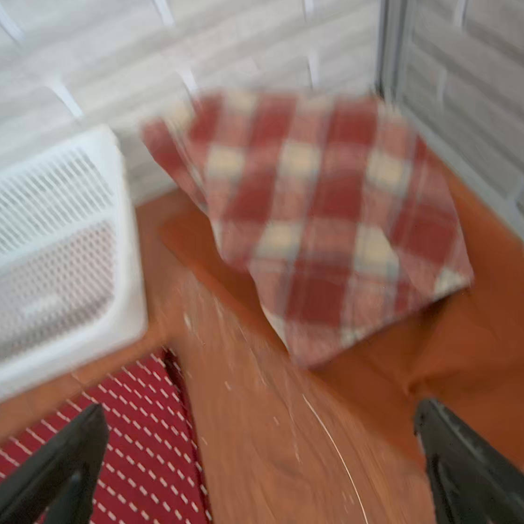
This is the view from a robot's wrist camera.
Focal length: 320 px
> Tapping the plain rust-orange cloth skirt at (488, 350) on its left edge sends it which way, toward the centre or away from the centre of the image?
Away from the centre.
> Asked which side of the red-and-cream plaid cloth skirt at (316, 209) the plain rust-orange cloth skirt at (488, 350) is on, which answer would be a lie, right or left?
Left.
